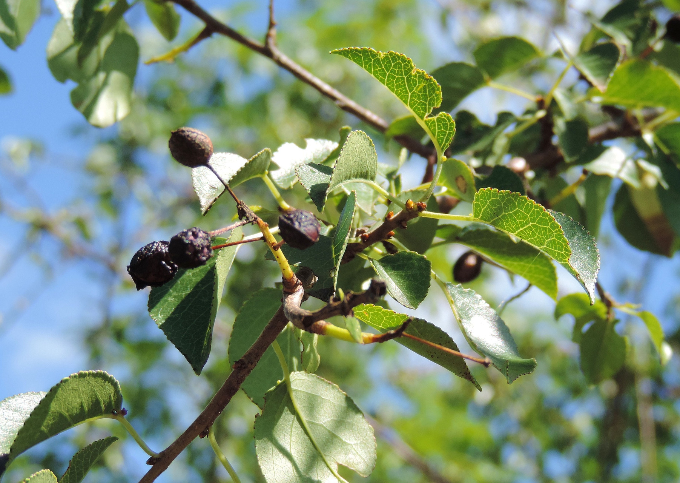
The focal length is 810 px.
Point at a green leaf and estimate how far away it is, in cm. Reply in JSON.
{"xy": [193, 303], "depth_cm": 15.6}
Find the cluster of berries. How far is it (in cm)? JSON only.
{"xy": [198, 239], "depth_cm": 13.9}
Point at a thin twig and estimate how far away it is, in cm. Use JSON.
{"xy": [451, 351], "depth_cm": 13.3}
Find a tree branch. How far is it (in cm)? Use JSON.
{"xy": [218, 398], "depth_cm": 14.9}
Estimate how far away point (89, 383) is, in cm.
15.3
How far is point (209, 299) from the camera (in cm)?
15.6
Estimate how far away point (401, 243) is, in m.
0.177
